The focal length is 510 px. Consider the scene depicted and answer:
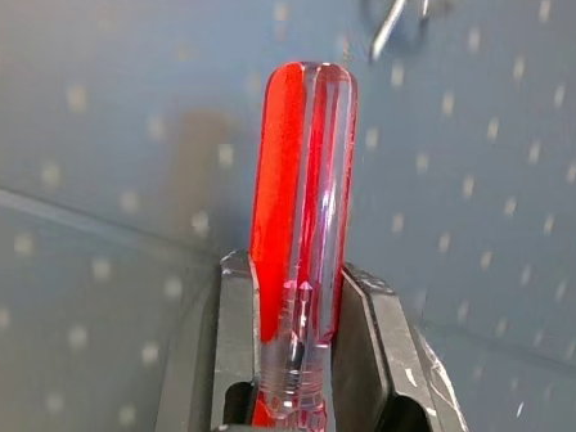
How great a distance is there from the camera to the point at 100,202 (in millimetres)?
159

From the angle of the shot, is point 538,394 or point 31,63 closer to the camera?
point 31,63

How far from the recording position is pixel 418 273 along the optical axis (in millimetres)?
204

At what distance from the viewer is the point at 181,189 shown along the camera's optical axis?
0.17m

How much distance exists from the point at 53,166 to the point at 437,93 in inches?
5.40

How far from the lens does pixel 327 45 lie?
177mm

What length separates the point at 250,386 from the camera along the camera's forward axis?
110 mm

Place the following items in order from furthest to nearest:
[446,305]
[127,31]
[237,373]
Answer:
[446,305]
[127,31]
[237,373]

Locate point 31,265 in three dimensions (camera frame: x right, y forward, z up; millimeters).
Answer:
(-81, 155, -16)

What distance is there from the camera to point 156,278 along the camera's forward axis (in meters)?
0.17

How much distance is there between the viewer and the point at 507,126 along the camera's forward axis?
0.21 meters

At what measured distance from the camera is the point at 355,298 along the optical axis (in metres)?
0.15

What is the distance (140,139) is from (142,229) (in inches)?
1.14

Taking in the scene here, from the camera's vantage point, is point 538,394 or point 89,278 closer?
point 89,278

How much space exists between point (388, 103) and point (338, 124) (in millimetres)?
32

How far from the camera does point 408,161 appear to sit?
194 mm

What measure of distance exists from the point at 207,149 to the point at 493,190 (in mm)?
117

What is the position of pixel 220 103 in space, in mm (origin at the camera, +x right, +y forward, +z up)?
(-22, 167, 36)

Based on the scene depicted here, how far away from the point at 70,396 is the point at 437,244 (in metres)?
0.15

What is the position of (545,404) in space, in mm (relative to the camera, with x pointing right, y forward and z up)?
(120, 237, -88)

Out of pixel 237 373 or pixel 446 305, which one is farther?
pixel 446 305

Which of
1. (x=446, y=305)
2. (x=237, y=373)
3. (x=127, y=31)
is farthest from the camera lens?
(x=446, y=305)

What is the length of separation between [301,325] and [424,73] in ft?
0.34
